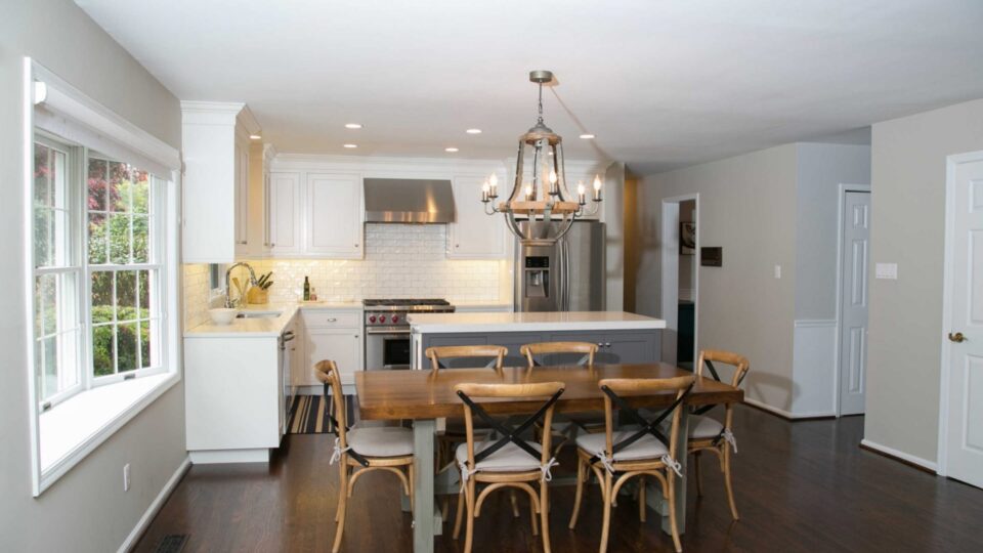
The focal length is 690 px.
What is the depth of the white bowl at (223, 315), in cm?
476.2
